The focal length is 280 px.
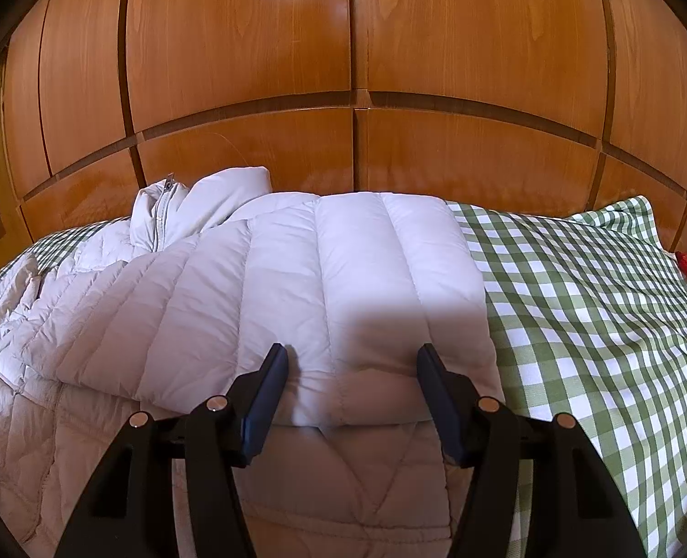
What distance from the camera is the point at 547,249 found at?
235 mm

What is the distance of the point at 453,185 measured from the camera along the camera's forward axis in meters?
0.366

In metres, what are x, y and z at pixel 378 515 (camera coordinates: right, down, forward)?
(0.012, 0.085, 0.073)

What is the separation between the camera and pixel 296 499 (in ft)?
0.257

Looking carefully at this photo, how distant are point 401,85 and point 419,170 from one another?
124 millimetres

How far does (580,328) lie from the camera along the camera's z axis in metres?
0.160

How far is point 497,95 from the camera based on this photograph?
0.273m

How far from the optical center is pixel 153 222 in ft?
0.808

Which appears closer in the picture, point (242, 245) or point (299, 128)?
point (242, 245)

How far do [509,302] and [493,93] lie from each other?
29.1 centimetres

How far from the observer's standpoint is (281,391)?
9.8 centimetres

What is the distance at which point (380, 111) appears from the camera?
0.316 meters

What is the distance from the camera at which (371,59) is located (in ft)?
0.893

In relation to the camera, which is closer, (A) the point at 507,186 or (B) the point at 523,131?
(B) the point at 523,131

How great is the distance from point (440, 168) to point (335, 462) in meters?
0.373

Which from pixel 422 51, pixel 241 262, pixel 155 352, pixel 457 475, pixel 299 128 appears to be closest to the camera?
pixel 457 475

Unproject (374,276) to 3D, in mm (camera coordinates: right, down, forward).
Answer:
(15, -1, 136)

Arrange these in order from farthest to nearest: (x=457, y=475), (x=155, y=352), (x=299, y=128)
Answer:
(x=299, y=128) > (x=155, y=352) > (x=457, y=475)

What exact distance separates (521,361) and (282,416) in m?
0.138

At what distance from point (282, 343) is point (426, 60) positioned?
0.362 m

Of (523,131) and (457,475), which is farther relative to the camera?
(523,131)

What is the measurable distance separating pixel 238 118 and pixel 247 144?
43 millimetres

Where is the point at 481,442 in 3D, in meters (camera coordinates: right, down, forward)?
(0.037, 0.045, 0.060)
